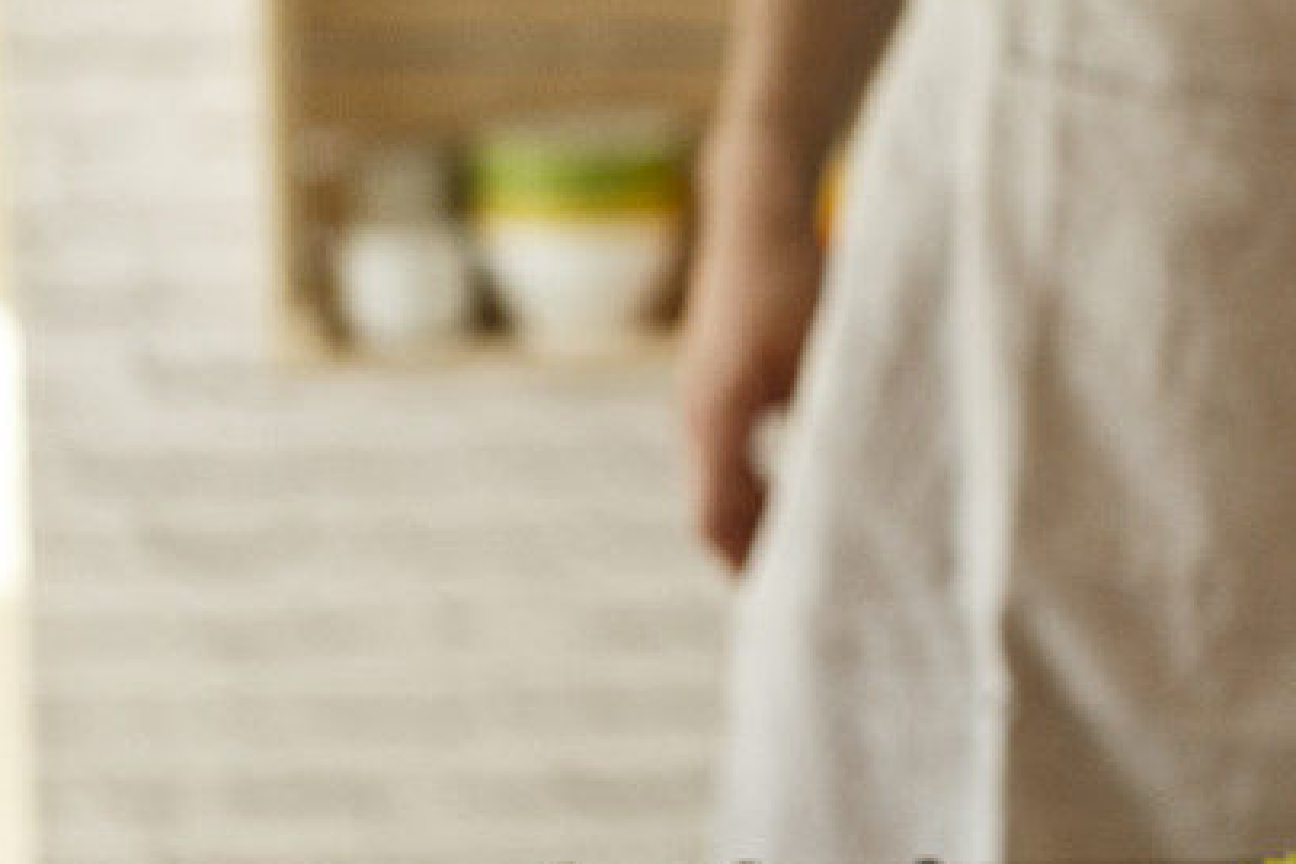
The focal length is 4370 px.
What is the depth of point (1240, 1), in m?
2.050
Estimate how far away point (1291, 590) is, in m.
2.088
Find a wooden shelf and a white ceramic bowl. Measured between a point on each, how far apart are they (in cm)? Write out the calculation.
Wooden shelf: pixel (478, 24), depth ≈ 307.9 cm
White ceramic bowl: pixel (580, 276), depth ≈ 293.6 cm
Offset across the image ≈ 20.3 cm
Depth offset = 307.9 − 293.6 = 14.3 cm
Total distance = √(offset across the image² + depth offset²) = √(20.3² + 14.3²) = 24.8 cm
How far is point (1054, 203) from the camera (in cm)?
209.1
